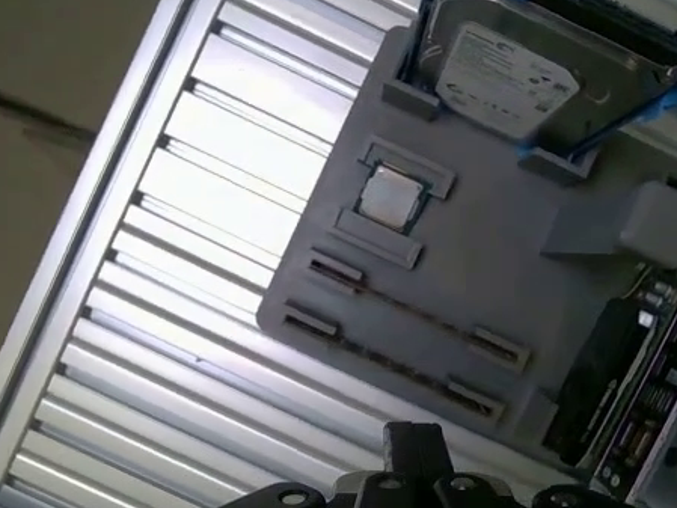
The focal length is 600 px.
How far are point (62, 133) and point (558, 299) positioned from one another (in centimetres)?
105.5

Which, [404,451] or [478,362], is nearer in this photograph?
[404,451]

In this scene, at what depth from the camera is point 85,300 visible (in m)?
0.383

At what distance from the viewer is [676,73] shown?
8.61 inches

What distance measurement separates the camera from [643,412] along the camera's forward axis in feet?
1.118

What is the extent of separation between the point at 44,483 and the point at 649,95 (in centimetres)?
40.7

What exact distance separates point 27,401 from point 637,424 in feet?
1.239

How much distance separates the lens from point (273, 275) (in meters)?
0.372

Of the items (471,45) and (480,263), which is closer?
(471,45)

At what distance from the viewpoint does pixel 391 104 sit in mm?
367

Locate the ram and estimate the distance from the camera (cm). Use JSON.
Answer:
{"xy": [594, 380], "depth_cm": 30.4}

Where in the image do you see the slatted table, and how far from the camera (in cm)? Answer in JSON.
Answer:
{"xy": [175, 228], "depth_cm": 38.0}

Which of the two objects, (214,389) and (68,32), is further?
(68,32)

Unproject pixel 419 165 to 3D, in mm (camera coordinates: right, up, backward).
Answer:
(49, 53, -360)

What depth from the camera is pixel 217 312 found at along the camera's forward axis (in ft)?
1.244

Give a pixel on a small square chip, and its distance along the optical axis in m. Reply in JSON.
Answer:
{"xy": [388, 196], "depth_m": 0.360}

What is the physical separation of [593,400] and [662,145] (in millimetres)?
178

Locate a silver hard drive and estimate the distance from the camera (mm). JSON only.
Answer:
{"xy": [520, 62], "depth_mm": 260}

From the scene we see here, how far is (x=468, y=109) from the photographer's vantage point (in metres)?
0.342

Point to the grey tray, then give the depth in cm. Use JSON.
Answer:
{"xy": [490, 266], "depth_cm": 36.5}

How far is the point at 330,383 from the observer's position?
1.234 feet

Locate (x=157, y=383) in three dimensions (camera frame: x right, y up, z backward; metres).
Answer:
(-0.115, -0.083, -0.381)
